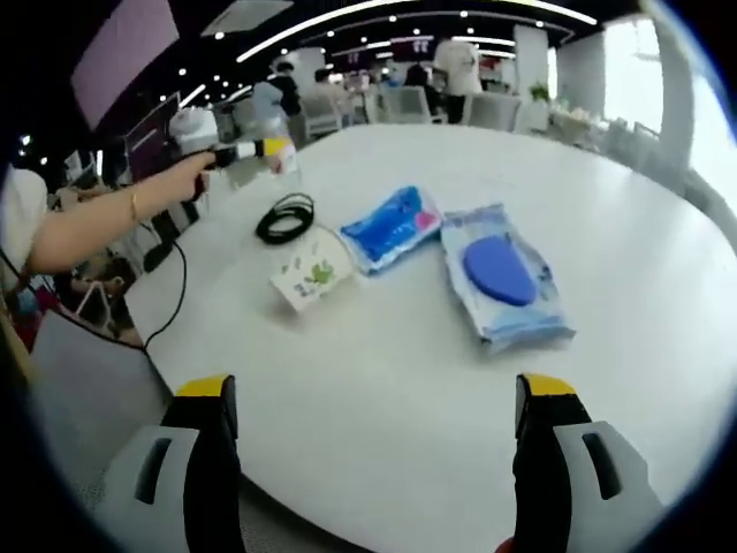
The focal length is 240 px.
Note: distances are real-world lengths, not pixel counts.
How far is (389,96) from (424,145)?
1962mm

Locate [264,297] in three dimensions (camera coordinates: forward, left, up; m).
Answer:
(0.283, 0.137, -0.032)

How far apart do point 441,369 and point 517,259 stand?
0.521 ft

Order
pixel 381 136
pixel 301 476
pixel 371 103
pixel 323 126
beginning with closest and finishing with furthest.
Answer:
pixel 301 476, pixel 381 136, pixel 323 126, pixel 371 103

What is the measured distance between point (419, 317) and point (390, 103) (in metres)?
2.568

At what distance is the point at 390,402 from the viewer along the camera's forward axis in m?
0.176

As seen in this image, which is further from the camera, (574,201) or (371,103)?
(371,103)

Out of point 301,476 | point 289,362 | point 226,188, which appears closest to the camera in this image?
point 301,476

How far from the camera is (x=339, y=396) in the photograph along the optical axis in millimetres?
185

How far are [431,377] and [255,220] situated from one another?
0.432m

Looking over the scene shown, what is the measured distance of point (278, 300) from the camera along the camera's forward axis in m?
0.277

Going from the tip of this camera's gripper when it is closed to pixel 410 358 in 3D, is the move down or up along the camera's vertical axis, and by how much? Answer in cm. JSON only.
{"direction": "down", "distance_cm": 2.0}

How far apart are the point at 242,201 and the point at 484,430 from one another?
2.168ft

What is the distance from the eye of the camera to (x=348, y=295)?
0.267 m

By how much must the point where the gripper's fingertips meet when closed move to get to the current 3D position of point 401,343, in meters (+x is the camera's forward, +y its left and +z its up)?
(0.087, -0.014, -0.010)

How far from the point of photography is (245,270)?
331 millimetres

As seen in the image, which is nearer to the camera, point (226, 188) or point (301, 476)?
point (301, 476)

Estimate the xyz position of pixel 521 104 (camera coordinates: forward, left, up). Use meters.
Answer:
(1.085, -0.955, 1.088)

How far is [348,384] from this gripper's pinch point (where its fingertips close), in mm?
84

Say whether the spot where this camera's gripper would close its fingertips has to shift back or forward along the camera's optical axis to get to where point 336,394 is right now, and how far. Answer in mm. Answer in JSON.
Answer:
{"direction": "forward", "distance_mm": 59}

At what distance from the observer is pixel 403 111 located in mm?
2058

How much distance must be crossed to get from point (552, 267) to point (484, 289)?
116 millimetres

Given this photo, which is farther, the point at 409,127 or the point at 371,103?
the point at 371,103

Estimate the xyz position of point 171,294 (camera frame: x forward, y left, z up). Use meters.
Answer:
(0.322, 0.359, -0.039)

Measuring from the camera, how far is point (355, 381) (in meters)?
0.194

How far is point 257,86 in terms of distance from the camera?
6.589 ft

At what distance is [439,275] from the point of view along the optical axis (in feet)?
0.881
